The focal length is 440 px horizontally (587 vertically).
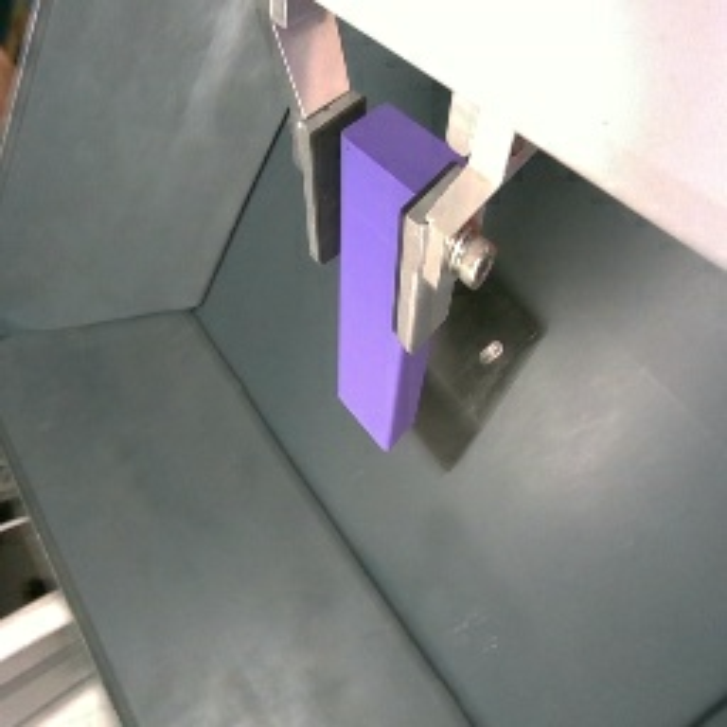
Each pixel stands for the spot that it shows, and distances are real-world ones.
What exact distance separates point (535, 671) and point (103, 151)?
518mm

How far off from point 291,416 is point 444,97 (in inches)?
10.36

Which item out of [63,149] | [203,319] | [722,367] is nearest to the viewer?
[722,367]

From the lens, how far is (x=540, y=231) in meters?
0.34

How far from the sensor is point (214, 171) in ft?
1.45

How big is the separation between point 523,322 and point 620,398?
0.08 metres

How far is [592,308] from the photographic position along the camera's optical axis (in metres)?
0.32

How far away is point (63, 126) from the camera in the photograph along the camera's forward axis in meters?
0.41

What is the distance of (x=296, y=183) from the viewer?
0.44 meters

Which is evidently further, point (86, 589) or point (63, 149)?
point (63, 149)

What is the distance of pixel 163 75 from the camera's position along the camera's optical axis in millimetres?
406

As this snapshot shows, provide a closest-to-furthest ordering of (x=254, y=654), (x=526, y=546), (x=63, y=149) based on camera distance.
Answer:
1. (x=526, y=546)
2. (x=254, y=654)
3. (x=63, y=149)

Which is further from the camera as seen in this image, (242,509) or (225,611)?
(242,509)

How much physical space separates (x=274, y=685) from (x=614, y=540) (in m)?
0.28

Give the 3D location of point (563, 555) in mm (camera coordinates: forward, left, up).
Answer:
(337, -159, -110)

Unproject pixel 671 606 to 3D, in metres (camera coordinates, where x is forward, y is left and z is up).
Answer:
(0.306, -0.220, -0.127)

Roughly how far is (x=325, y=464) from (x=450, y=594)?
14.5 cm

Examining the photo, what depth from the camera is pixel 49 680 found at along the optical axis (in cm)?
39.2

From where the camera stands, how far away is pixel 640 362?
30.9 cm

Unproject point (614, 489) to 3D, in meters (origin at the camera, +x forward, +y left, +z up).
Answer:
(0.320, -0.189, -0.069)

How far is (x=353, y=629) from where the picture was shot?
1.277 ft

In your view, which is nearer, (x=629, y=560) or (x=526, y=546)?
(x=629, y=560)

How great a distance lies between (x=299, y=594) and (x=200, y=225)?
0.964ft
